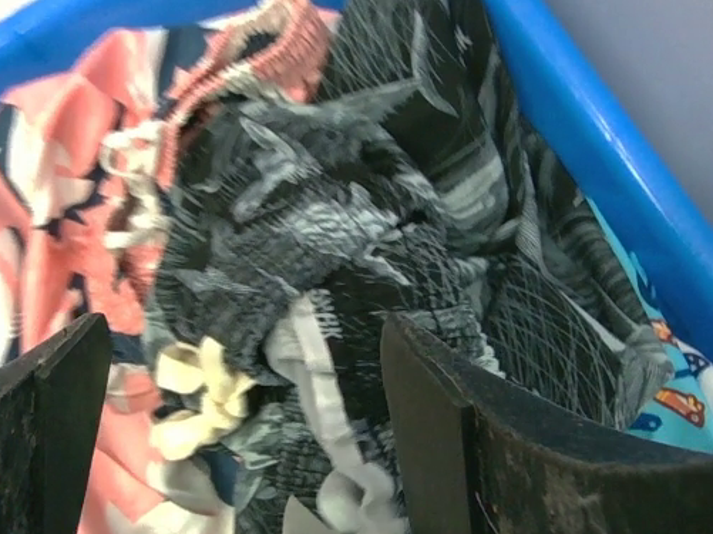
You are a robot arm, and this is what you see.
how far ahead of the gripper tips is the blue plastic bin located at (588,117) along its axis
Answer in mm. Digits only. 120
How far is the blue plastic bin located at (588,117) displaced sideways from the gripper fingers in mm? right 135
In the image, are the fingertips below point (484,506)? no
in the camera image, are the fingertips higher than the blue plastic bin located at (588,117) no
